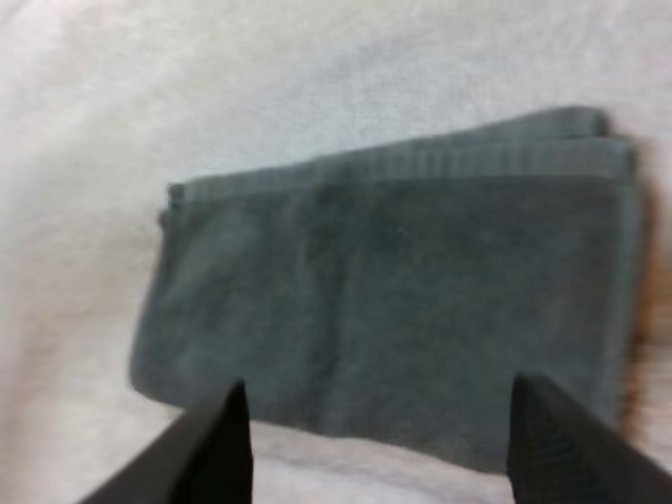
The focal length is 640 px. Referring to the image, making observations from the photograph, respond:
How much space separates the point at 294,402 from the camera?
13.99 inches

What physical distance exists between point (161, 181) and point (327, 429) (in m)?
0.22

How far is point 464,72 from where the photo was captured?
30.5cm

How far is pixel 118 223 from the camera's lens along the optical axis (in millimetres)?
487

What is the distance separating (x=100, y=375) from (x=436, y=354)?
29.5 cm

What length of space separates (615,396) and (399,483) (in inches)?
4.49

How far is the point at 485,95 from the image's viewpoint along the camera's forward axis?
0.976 ft

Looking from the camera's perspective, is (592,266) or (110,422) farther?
(110,422)

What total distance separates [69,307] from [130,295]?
8.3 centimetres

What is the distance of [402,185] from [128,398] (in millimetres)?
270

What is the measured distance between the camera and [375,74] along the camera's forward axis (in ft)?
1.11

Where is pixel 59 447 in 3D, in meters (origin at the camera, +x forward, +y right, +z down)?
(0.512, -0.226, 0.148)

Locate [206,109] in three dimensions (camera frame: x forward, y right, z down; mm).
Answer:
(431, -92, -102)

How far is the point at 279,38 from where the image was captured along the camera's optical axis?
0.39 metres

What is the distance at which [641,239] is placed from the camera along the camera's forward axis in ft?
0.82

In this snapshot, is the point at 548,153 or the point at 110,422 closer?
the point at 548,153

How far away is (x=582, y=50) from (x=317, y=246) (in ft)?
0.53

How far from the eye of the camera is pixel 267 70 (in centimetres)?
39.5

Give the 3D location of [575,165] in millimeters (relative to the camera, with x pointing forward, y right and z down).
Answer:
(265, 96, -40)

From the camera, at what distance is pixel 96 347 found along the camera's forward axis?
1.609 ft
